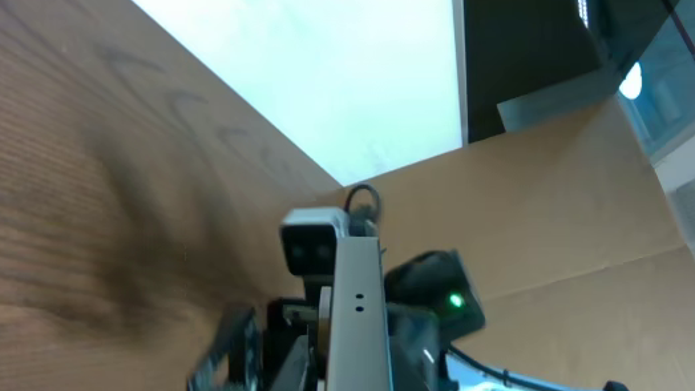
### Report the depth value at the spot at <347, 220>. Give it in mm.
Roughly 296 millimetres.

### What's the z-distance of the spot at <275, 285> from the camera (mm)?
Depth: 623 millimetres.

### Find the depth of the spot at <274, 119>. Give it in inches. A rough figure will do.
About 32 inches.

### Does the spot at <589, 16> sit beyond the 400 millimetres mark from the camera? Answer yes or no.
yes

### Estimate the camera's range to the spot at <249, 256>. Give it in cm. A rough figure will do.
57 centimetres, roughly.

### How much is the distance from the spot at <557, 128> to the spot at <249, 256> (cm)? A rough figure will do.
About 93 centimetres.

